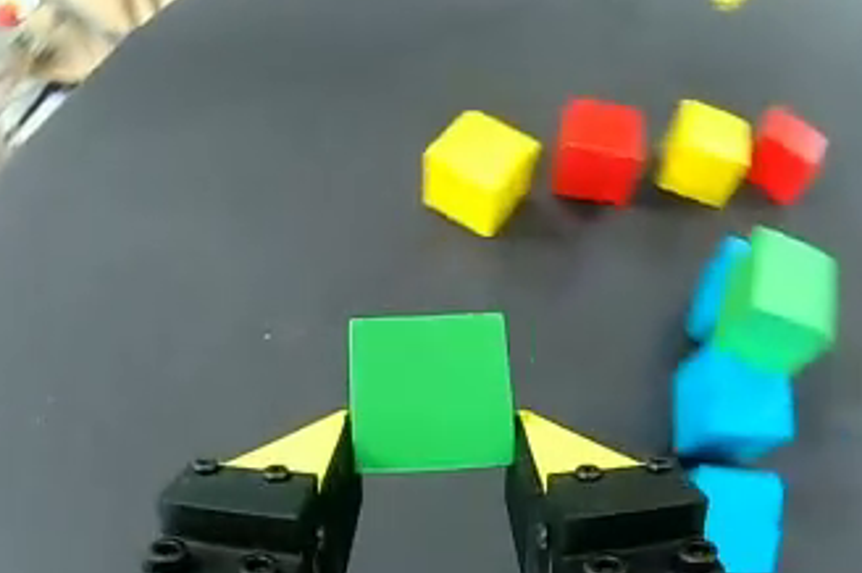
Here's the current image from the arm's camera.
Would the green cube seen at (427, 374) make it through a 1 cm-wide passage?
A. Yes
B. No
Answer: B.
Of the yellow cube seen at (479, 164) and the green cube seen at (427, 374), which sits deeper in the scene?
A. the green cube
B. the yellow cube
Answer: B.
If I'm looking through this camera, how far away is the solid red cube seen at (603, 137)?
A. 4.4 cm
B. 21.1 cm
C. 9.6 cm
Answer: B.
how far is it the yellow cube seen at (479, 164) to the green cube seen at (427, 374)
A. 6.4 cm
B. 11.3 cm
C. 19.7 cm
Answer: B.
